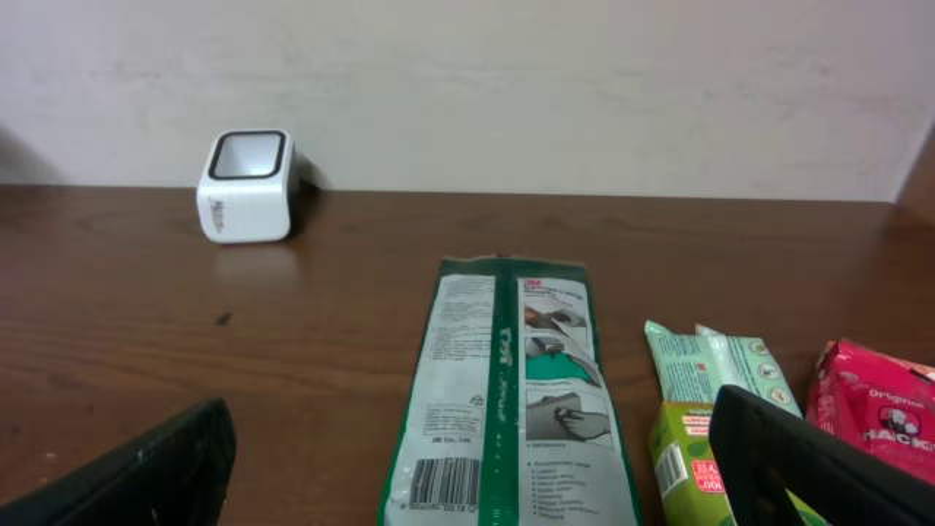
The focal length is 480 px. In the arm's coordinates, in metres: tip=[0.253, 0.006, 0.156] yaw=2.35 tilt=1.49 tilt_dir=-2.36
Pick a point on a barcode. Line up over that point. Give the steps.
Barcode: pixel (446, 477)
Where the gripper would land: below the image
Offset right in the image ≈ -0.009 m
Offset up in the image ≈ 0.099 m
Image right, in the arm's axes = (cos(yaw), sin(yaw)) = (cos(2.35), sin(2.35)) = (-0.703, 0.711)
Image up, in the arm's axes = (-sin(yaw), cos(yaw)) = (-0.711, -0.703)
Move = offset right * image right + offset up * image up = -0.009 * (-0.703, 0.711) + 0.099 * (-0.711, -0.703) = (-0.064, -0.076) m
Target = tip + move = (0.253, 0.006) + (-0.064, -0.076) = (0.189, -0.070) m
Distance to move = sqrt((-0.064)^2 + (-0.076)^2) = 0.099 m
Already lined up (within 0.02 m)? 0.099 >= 0.02, so no
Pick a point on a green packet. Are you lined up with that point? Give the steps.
Green packet: pixel (706, 360)
Where the gripper would land: below the image
Offset right in the image ≈ 0.163 m
Offset up in the image ≈ 0.182 m
Image right, in the arm's axes = (cos(yaw), sin(yaw)) = (cos(2.35), sin(2.35)) = (-0.703, 0.711)
Image up, in the arm's axes = (-sin(yaw), cos(yaw)) = (-0.711, -0.703)
Move = offset right * image right + offset up * image up = 0.163 * (-0.703, 0.711) + 0.182 * (-0.711, -0.703) = (-0.244, -0.012) m
Target = tip + move = (0.253, 0.006) + (-0.244, -0.012) = (0.009, -0.006) m
Distance to move = sqrt((-0.244)^2 + (-0.012)^2) = 0.244 m
Lined up (within 0.02 m)? 0.244 >= 0.02, so no
